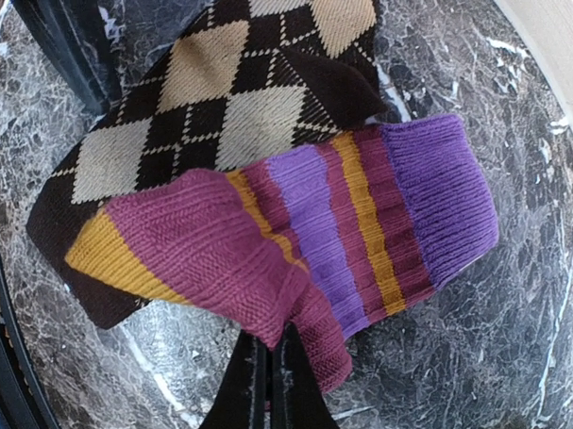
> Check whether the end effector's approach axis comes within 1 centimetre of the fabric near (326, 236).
no
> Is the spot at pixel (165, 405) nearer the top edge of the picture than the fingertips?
no
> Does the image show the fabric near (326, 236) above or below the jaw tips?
above
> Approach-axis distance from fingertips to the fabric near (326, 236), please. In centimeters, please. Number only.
5.7
